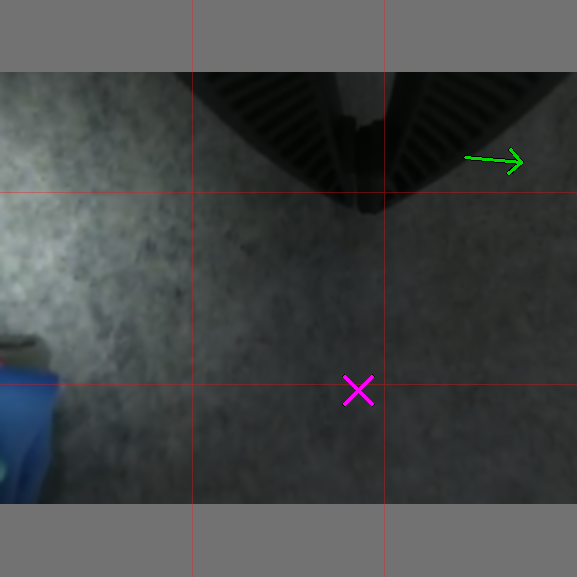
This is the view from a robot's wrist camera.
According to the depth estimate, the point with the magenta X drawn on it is 142 millimetres from the camera.
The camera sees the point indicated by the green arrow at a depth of 136 millimetres.
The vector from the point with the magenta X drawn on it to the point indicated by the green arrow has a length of 69 millimetres.
